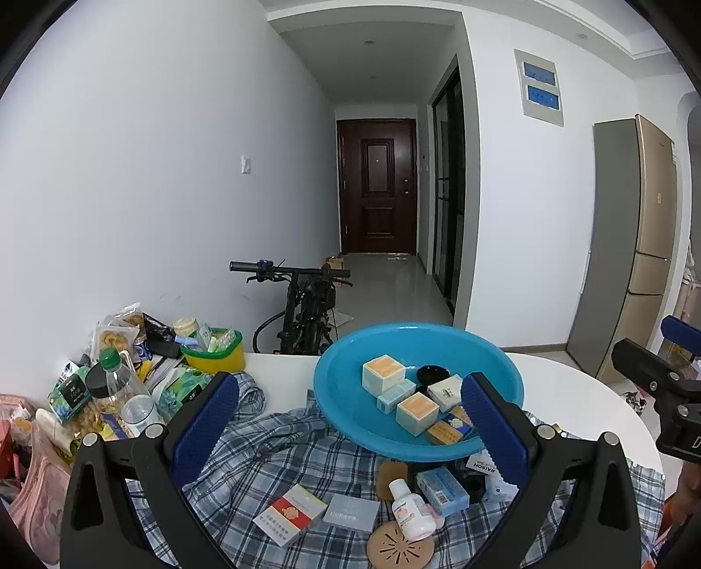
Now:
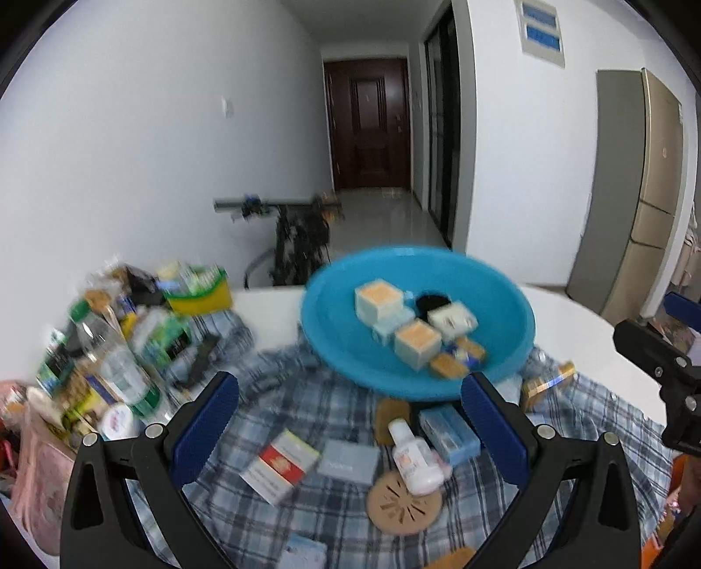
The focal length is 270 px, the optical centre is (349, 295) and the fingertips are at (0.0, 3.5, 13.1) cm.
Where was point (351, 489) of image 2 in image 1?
[353, 535]
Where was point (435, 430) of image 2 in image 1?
[430, 487]
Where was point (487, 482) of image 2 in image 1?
[476, 532]
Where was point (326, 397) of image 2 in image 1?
[333, 458]
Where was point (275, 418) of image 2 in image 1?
[286, 473]
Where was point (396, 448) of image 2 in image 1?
[395, 502]
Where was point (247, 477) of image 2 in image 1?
[258, 521]
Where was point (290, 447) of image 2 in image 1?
[299, 498]
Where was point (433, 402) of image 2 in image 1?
[429, 464]
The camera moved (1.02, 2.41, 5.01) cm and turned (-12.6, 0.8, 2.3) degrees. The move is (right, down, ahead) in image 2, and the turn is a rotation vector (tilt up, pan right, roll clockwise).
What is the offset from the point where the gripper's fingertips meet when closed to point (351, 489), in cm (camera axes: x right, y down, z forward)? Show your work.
In image 1: (353, 535)
Lens distortion: too large to triangulate
Depth by eye ≈ 25.0 cm
Right of the camera ≈ 0.1 cm
Down from the camera ≈ 22.1 cm
Offset = (right, down, depth) - fingertips = (0.1, 22.1, 25.0) - (0.0, 3.5, 13.1) = (0.1, 18.6, 11.9) cm
Is that point where the fingertips would close? no
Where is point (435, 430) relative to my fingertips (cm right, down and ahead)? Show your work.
In image 1: (430, 487)
Lens distortion: too large to triangulate
Depth by eye ≈ 26.4 cm
Right of the camera ≈ 9.6 cm
Down from the camera ≈ 15.1 cm
Offset = (right, down, depth) - fingertips = (9.6, 15.1, 26.4) - (0.0, 3.5, 13.1) = (9.6, 11.6, 13.3) cm
Is that point where the fingertips would close? no
